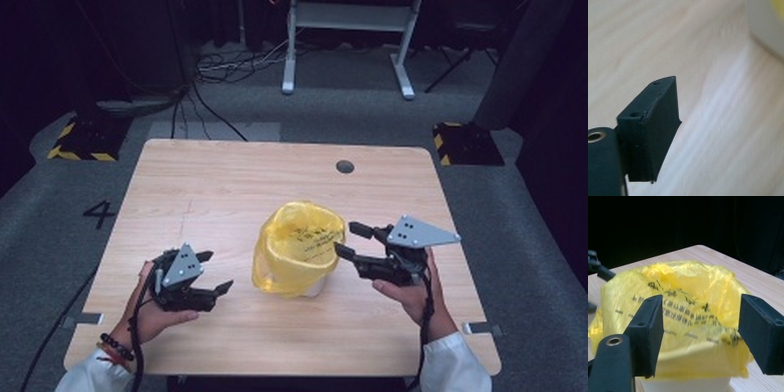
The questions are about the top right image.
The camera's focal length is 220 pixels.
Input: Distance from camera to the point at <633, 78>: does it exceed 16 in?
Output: no
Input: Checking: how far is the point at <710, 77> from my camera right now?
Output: Estimated at 22.4 cm.
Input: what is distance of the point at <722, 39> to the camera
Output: I'd say 25.1 cm.
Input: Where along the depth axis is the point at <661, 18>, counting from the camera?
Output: About 30.6 cm from the camera.
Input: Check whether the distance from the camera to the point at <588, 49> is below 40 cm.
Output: yes
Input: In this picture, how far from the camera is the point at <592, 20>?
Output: About 34.6 cm.
